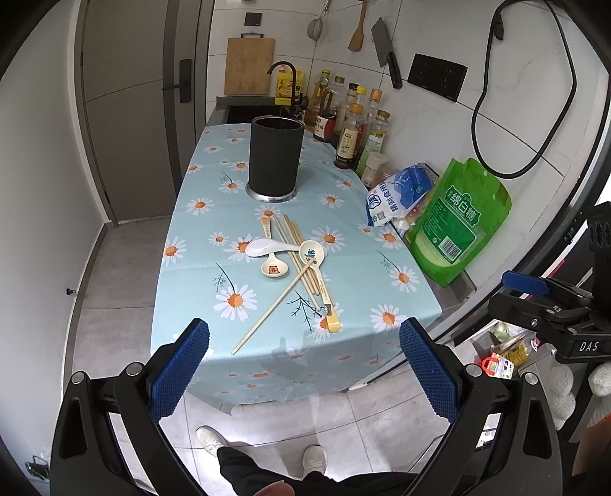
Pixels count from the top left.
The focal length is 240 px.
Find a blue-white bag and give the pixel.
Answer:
398,193
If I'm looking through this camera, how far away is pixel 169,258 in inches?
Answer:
Pixel 169,258 lies at roughly 14.0 inches from the camera.
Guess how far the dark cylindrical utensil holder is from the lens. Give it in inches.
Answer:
As far as I can tell, the dark cylindrical utensil holder is 17.0 inches from the camera.
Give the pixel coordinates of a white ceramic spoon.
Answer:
259,247
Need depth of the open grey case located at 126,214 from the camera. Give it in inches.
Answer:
I can't find the open grey case in this picture.
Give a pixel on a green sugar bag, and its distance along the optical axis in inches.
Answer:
459,221, 14.0 inches
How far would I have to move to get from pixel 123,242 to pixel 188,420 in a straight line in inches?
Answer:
Measured point to point, pixel 123,242 and pixel 188,420 are 53.3 inches apart.
